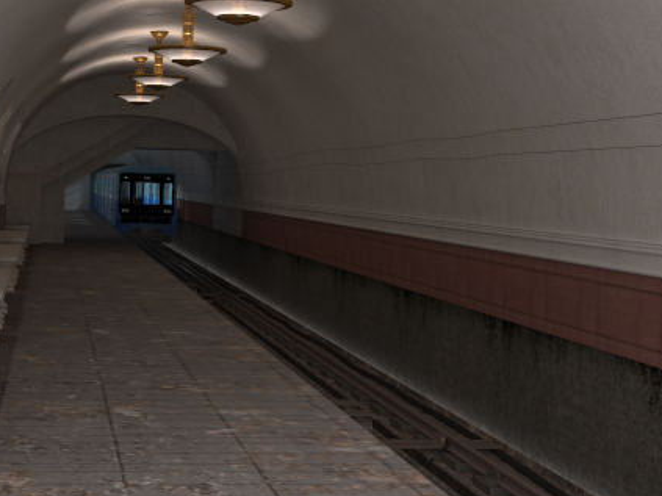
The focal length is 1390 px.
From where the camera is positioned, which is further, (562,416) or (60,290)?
(60,290)

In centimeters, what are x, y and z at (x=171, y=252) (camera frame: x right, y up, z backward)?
(-569, -17, -4933)

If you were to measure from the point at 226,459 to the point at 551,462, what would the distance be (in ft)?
18.9

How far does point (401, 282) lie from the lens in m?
18.2

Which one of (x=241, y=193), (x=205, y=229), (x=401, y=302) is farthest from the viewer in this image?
(x=205, y=229)

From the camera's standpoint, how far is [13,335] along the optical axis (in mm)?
13820

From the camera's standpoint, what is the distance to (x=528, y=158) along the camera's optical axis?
1324 centimetres

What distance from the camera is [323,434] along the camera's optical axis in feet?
29.6

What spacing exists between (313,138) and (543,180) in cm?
1027

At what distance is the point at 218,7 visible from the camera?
1245 cm

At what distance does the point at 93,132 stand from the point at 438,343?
17.3 meters

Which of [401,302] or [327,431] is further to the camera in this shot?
[401,302]

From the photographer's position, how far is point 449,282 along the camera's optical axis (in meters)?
16.1

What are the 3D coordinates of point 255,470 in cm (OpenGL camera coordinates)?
(-42, -123, -782)

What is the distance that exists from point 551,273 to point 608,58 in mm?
2792

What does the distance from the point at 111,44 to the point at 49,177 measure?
33.4ft

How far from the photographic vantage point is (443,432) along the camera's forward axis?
550 inches

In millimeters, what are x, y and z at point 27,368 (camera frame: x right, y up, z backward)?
(-2530, -1008, -11502)

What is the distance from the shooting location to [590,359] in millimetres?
12266

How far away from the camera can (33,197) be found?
32.8 metres

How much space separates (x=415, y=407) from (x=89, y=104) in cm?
1671

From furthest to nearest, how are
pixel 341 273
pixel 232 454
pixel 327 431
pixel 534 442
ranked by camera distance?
pixel 341 273 → pixel 534 442 → pixel 327 431 → pixel 232 454

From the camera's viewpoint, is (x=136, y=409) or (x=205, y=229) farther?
(x=205, y=229)
